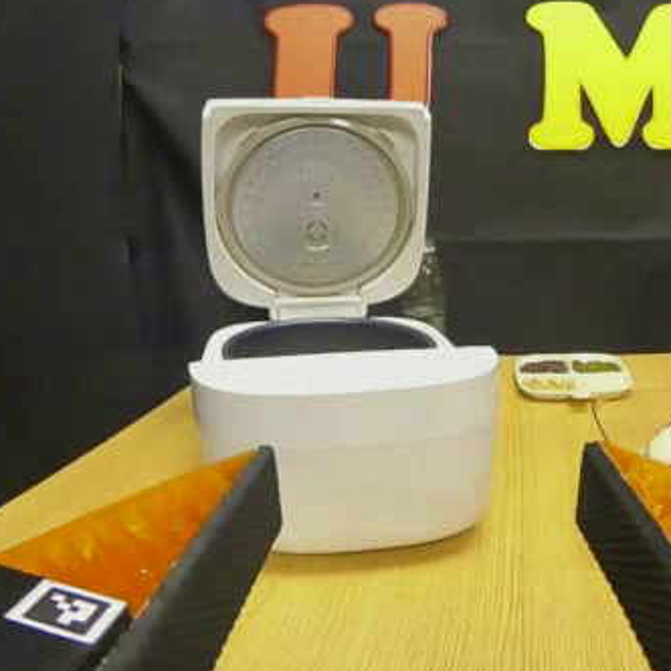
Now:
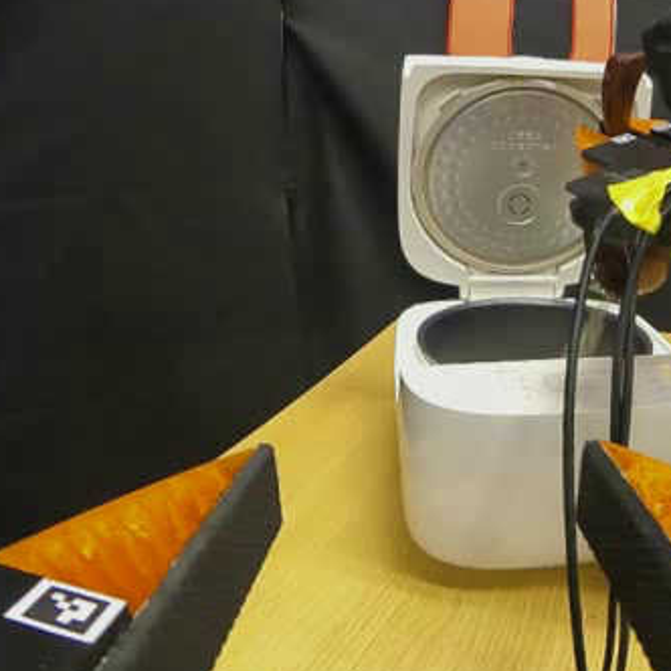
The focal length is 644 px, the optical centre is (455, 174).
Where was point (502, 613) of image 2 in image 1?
[314, 593]
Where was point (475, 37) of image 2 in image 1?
[299, 85]
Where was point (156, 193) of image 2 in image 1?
[6, 237]
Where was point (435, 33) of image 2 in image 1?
[261, 83]
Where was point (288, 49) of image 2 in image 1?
[126, 102]
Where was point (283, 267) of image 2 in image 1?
[130, 310]
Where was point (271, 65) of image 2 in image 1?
[111, 115]
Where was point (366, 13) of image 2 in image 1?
[199, 65]
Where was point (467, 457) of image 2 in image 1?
[248, 443]
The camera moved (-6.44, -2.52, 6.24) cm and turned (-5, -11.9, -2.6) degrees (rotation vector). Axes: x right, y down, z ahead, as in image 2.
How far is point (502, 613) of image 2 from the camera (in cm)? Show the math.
Match in image 1: (314, 593)
Lens distortion: too large to triangulate
Depth ≈ 31.1 cm
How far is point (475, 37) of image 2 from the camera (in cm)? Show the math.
Match in image 1: (299, 85)
Lens distortion: too large to triangulate
Depth ≈ 99.8 cm
